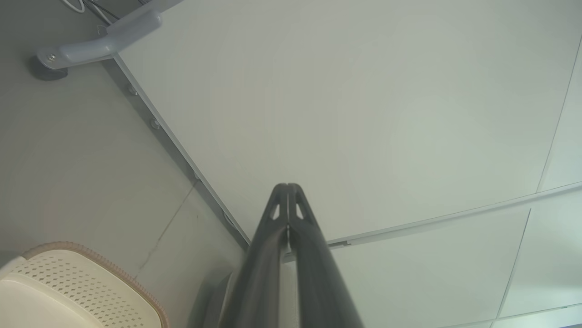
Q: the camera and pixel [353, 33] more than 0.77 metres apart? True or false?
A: false
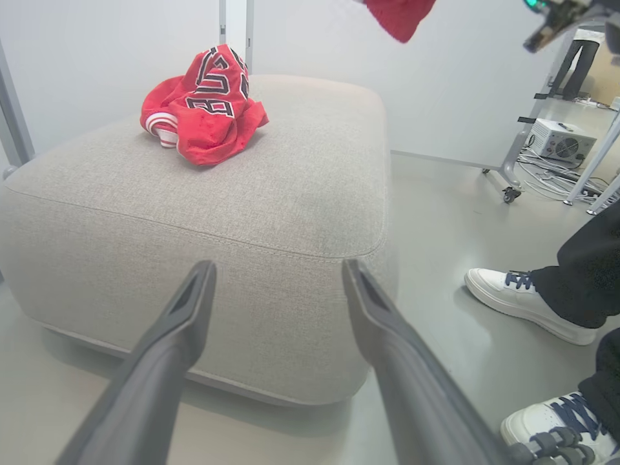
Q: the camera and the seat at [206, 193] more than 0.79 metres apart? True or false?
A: false
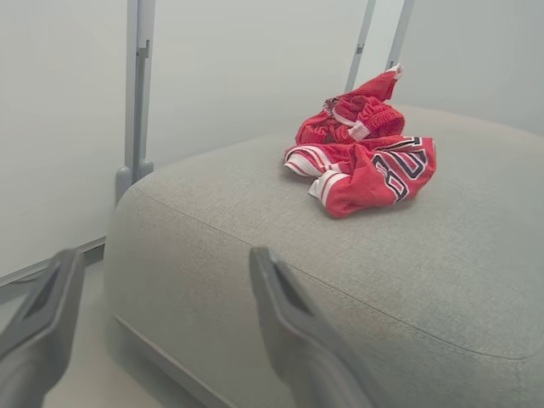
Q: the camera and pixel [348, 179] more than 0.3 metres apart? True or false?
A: true
